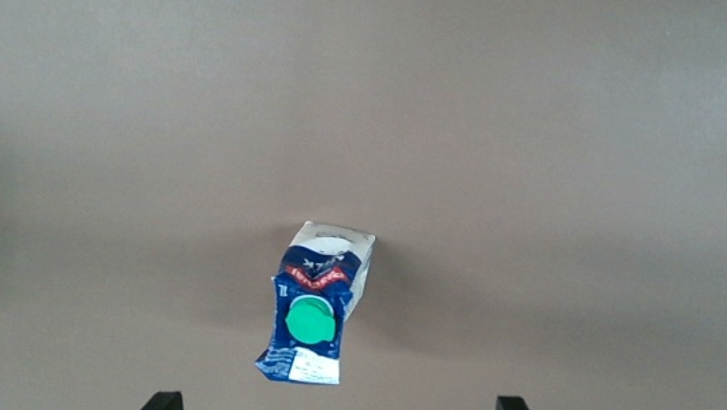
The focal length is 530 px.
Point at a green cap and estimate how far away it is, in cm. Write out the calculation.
Position in the image: (311, 322)
Edges: (286, 320), (334, 320)
Size in the image = 334 − 286 = 48 px
Actual size ≈ 3.5 cm
Distance = focal length × actual size / size in the image = 530 × 3.5 / 48 = 38.6 cm
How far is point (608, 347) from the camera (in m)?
0.569
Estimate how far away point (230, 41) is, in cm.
52.4
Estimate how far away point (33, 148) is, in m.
0.552
